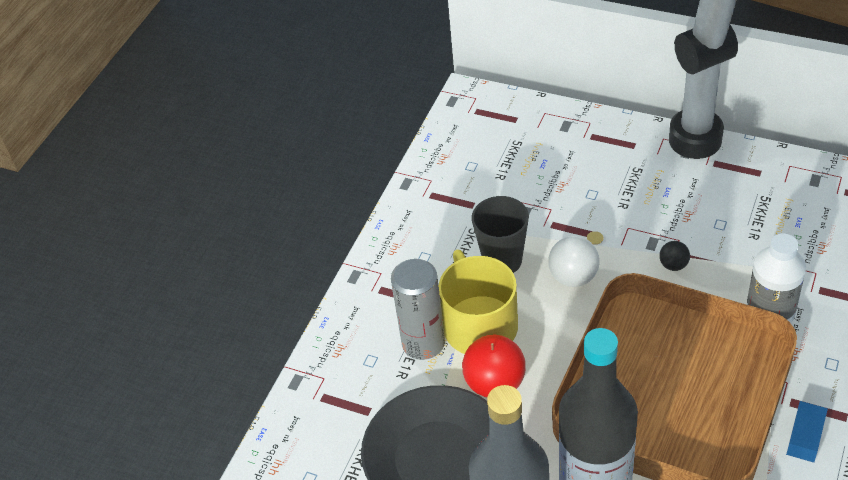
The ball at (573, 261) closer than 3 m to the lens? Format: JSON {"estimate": true}
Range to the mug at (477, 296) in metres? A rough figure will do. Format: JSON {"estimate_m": 1.5}
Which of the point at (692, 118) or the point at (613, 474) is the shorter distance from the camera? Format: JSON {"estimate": "point at (613, 474)"}
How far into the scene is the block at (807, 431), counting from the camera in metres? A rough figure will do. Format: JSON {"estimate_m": 1.3}
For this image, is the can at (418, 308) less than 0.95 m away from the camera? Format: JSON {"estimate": false}
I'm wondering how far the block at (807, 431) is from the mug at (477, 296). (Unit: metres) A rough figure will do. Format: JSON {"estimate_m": 0.4}
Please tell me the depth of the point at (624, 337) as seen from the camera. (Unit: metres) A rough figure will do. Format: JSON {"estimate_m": 1.5}
